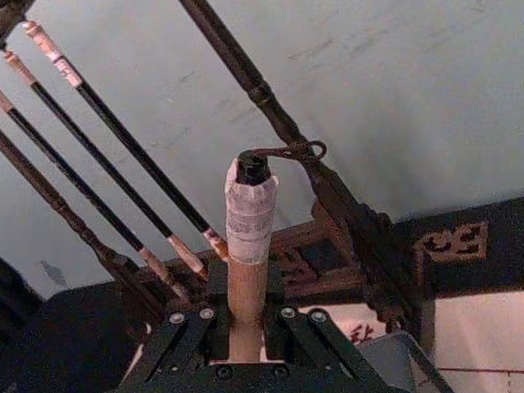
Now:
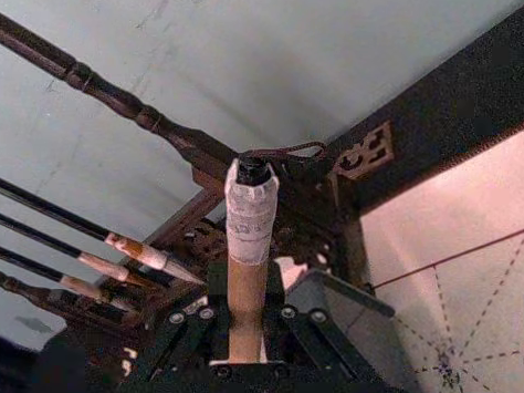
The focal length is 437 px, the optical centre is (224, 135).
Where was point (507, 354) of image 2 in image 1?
out of view
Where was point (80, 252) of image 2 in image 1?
[171, 233]
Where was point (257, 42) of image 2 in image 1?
[390, 108]
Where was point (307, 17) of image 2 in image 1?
[448, 103]
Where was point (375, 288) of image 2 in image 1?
[437, 370]
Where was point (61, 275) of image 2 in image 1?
[141, 245]
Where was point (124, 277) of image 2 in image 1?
[198, 269]
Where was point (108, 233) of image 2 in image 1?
[208, 227]
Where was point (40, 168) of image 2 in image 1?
hidden
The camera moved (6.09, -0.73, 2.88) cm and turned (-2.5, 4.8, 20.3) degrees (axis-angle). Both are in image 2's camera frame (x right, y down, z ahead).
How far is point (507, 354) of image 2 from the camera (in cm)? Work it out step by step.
Match in image 1: out of view, so can't triangulate
Estimated depth ~ 18.1 cm
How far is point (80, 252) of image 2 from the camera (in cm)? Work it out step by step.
Match in image 1: (171, 233)
Lens distortion: small
Corrected for the turn = (171, 233) rotated by (2.5, -4.8, -20.3) degrees = (169, 233)
Shift in x = 169 - 80 = 89 px
Pixels from centre = 169 - 224 = -55 px
Depth = (focal length * move right - pixels from centre * move ahead) / shift = (437 * 6.09 - (-55) * 2.88) / 89 = (2661.33 - (-158.4)) / 89 = 2819.73 / 89 = 31.7 cm
